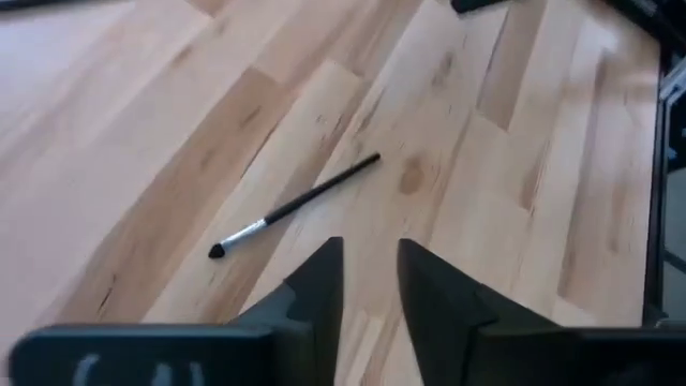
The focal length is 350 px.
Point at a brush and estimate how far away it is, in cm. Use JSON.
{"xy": [295, 204], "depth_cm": 23.9}
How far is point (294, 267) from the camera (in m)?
0.228
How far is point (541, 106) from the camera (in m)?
0.357
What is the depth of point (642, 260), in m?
0.335
